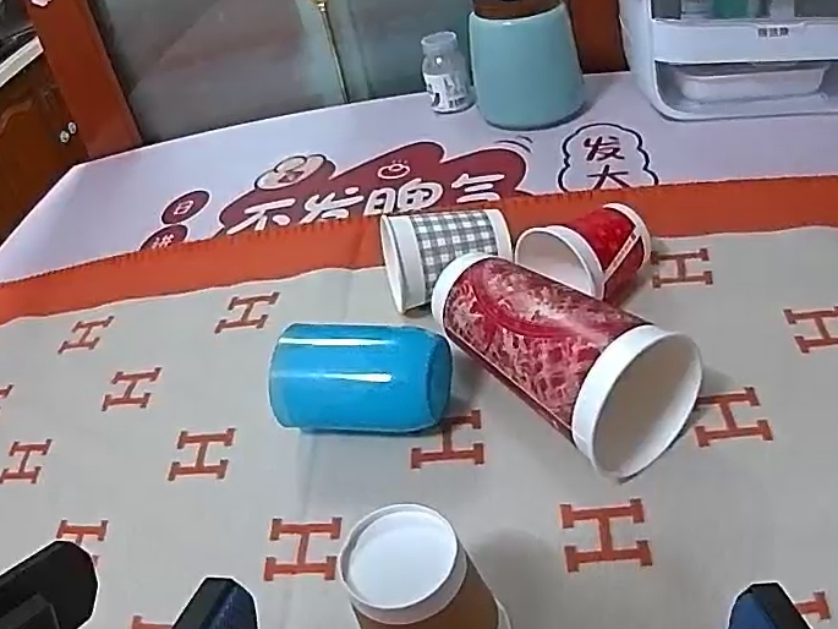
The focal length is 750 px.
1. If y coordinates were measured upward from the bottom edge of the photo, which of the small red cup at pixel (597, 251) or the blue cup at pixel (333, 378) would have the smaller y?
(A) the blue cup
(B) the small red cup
(A) the blue cup
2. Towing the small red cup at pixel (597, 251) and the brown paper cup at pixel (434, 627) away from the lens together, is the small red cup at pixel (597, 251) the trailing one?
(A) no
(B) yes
(A) no
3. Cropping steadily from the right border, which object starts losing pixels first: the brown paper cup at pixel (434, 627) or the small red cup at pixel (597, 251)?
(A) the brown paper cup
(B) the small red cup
(B) the small red cup
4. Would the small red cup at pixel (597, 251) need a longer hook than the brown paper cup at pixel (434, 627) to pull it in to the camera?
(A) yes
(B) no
(A) yes
